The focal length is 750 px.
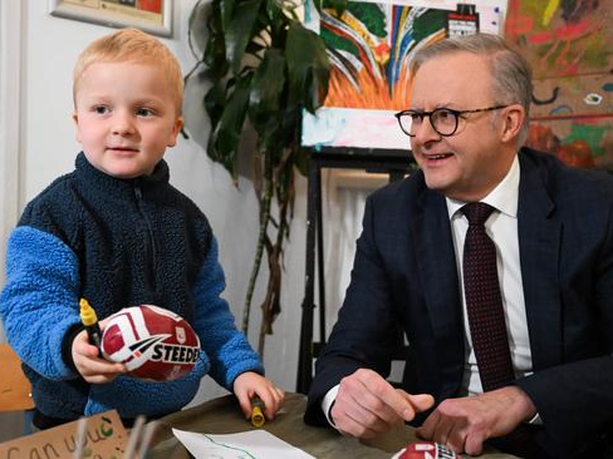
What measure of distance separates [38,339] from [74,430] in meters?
0.18

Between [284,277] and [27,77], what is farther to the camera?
[284,277]

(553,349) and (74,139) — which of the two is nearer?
(553,349)

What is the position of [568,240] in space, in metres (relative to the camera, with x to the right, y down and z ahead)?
(0.51, 0.02, 1.49)

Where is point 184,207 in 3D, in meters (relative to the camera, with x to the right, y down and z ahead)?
(-0.21, -0.04, 1.29)

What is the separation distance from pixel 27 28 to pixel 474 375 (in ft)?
5.26

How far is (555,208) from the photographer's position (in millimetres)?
1521

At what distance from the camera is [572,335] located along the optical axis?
1465mm

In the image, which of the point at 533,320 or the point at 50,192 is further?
the point at 533,320

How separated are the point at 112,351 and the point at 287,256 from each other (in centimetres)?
234

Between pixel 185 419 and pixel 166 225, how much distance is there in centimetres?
32

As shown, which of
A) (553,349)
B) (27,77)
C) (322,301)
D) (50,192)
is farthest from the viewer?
(322,301)

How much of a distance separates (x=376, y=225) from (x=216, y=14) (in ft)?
4.33

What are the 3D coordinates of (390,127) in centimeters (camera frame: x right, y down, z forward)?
(28, -34, 253)

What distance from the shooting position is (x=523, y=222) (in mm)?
1511

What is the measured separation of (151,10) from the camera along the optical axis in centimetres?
251

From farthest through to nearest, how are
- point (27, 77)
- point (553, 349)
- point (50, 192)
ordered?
point (27, 77), point (553, 349), point (50, 192)

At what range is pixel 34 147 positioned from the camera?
7.33ft

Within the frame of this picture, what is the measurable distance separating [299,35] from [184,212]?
4.62ft

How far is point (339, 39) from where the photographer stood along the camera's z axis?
8.53 feet

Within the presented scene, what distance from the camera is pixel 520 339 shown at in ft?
5.01

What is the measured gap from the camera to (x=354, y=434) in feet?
3.59

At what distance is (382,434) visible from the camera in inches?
43.6
